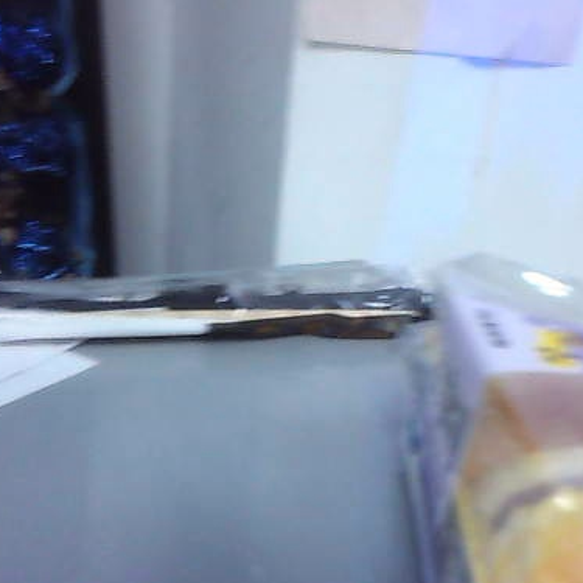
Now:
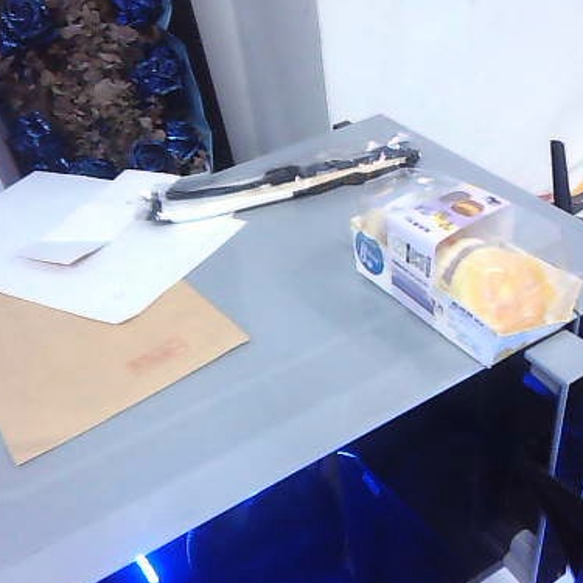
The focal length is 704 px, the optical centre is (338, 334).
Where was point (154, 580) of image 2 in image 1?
out of view
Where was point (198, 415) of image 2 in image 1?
out of view
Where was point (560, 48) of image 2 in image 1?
[561, 261]
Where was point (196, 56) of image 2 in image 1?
[95, 137]
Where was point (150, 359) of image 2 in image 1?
out of view
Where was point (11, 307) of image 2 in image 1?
out of view
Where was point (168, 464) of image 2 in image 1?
out of view
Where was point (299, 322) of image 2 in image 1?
out of view
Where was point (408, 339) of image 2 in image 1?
out of view
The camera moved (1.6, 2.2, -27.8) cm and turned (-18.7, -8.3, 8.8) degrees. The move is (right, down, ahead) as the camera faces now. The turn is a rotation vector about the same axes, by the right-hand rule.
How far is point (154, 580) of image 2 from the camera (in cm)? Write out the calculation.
In image 1: out of view, so can't triangulate
Depth ≈ 33.9 cm
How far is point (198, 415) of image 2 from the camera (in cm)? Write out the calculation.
In image 1: out of view, so can't triangulate
Depth ≈ 38.7 cm
